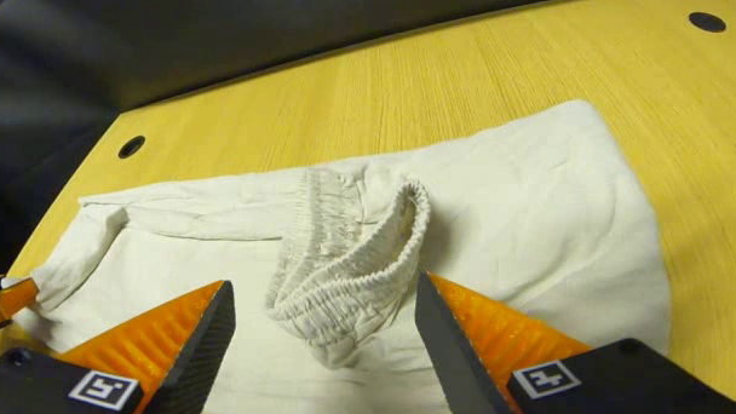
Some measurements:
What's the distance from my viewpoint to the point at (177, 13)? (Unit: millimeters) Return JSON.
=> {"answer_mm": 452}
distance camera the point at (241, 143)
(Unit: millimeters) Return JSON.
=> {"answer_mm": 468}
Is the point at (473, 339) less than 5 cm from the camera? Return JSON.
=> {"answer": false}
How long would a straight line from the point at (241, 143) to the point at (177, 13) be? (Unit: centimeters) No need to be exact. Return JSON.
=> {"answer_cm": 26}
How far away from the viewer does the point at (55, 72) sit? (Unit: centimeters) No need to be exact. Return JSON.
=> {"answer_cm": 50}
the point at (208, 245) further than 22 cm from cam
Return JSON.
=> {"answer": true}
